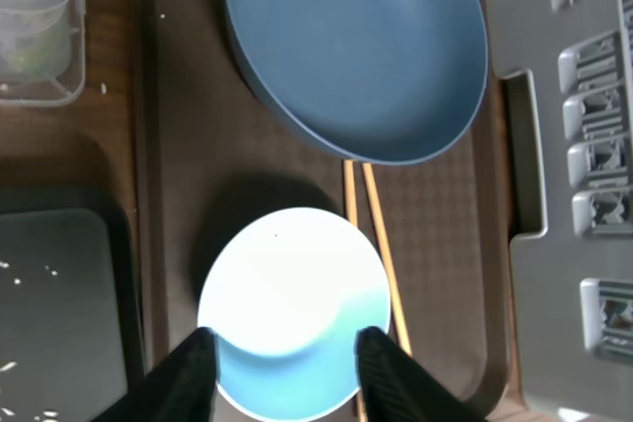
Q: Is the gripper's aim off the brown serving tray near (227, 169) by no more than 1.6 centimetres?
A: No
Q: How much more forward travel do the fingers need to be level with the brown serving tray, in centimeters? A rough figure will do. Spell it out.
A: Sixteen centimetres
